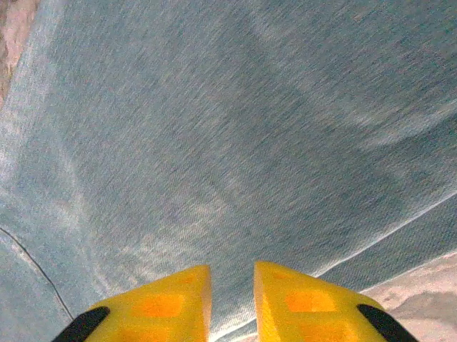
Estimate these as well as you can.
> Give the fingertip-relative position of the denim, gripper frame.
Left: 27 millimeters; up: 25 millimeters; forward: 77 millimeters.
